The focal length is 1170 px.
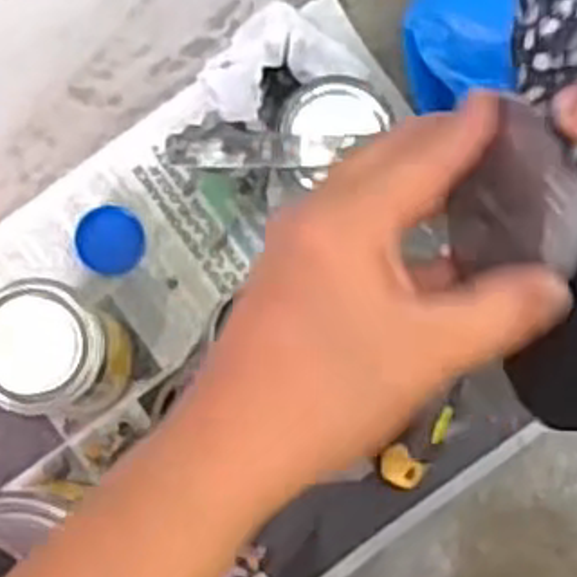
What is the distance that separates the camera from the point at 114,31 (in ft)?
2.023

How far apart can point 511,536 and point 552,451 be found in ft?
0.204

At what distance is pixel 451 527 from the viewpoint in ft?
2.475

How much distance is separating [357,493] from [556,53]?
429 millimetres

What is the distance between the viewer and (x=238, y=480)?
376 mm

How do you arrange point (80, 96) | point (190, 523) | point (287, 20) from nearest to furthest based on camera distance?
1. point (190, 523)
2. point (80, 96)
3. point (287, 20)

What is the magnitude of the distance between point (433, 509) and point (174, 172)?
278mm

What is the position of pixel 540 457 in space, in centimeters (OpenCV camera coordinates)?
(16.6, 11.1, 75.9)

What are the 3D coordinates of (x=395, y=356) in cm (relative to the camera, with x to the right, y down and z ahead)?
(3.5, 2.2, 37.9)

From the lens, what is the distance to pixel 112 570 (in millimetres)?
362

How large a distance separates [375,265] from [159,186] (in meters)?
0.417

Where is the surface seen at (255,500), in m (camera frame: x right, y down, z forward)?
(-0.011, 0.069, 0.377)

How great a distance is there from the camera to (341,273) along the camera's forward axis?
1.230ft

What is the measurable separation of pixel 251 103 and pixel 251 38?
0.040 meters

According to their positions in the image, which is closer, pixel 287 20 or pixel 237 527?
pixel 237 527

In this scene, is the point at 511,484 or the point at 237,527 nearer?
the point at 237,527

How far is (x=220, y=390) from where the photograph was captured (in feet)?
1.248

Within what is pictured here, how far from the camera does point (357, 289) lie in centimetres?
37.5

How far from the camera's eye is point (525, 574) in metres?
0.754

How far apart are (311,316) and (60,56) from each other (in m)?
0.287

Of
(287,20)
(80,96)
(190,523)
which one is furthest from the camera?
(287,20)

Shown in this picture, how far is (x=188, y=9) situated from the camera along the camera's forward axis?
2.167 ft

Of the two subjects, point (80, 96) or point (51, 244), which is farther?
point (51, 244)
